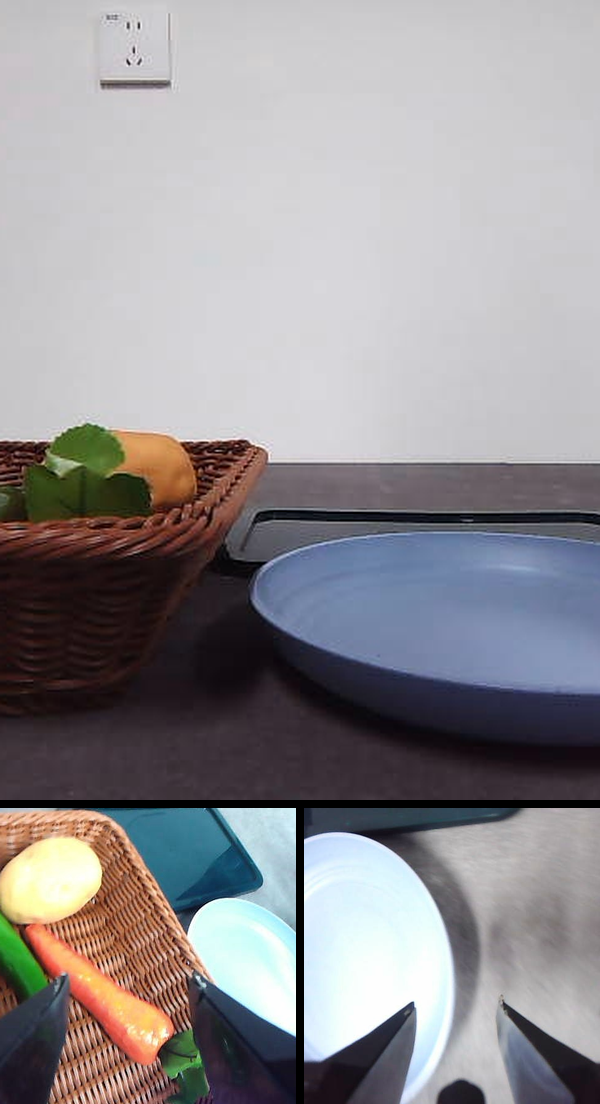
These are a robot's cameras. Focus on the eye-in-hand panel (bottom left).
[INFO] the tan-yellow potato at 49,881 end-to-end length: 9 cm
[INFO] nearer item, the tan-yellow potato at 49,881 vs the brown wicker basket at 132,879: the tan-yellow potato
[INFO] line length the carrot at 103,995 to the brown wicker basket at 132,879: 12 cm
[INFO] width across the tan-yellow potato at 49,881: 6 cm
